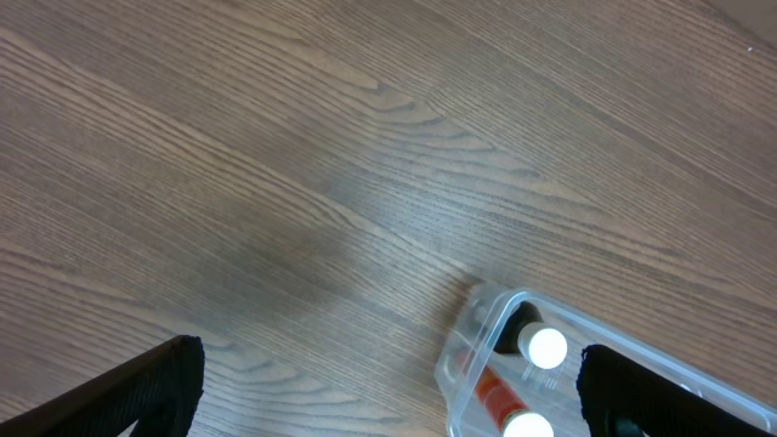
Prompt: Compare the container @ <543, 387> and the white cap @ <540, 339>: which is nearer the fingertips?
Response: Should be the white cap.

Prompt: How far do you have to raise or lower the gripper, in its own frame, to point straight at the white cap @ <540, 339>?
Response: The gripper should go 5.2 inches down.

